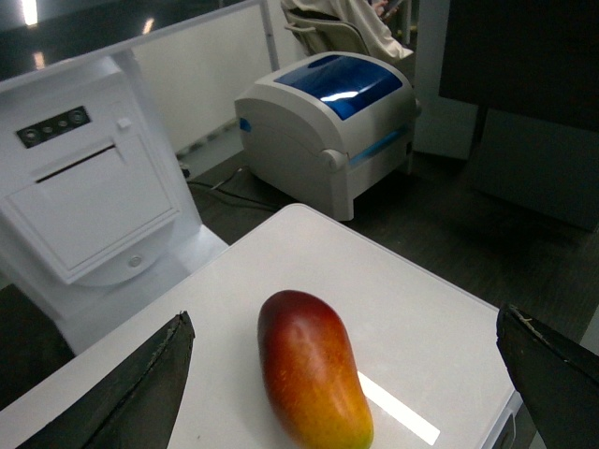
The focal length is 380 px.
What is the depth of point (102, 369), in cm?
31.0
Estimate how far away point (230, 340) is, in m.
0.323
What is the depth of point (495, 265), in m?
0.465
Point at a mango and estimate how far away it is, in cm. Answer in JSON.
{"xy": [319, 404], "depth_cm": 21.8}
